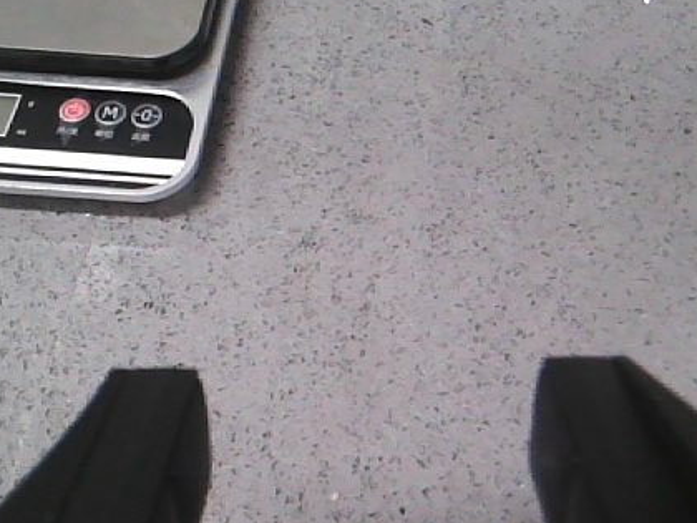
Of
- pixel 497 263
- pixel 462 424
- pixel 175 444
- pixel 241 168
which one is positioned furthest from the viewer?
pixel 241 168

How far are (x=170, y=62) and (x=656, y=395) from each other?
0.271m

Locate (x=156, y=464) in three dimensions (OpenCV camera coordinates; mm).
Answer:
(-20, 21, 87)

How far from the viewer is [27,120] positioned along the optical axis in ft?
1.056

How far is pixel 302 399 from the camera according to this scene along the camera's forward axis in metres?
0.287

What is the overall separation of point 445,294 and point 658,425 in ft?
0.708

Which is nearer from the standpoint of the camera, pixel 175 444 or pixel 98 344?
pixel 175 444

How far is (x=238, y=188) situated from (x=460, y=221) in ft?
0.298

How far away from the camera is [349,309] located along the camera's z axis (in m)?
0.304

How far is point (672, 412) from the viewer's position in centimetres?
9.2

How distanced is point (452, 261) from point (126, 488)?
0.786ft

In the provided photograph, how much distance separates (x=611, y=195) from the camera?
0.330 m

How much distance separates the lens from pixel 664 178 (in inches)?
13.16

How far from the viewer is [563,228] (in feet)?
1.057

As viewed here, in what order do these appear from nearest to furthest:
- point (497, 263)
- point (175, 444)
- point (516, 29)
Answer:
point (175, 444)
point (497, 263)
point (516, 29)

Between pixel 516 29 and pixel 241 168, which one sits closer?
pixel 241 168

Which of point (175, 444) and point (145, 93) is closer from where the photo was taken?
point (175, 444)

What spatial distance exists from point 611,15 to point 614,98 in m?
0.053

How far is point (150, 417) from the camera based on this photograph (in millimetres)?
95

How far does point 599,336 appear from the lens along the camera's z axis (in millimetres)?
298

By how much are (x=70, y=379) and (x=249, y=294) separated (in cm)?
6.8

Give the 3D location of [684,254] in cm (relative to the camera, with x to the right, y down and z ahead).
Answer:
(12.9, -0.3, 31.6)

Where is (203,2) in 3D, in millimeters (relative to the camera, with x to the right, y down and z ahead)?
(-61, -109, 337)
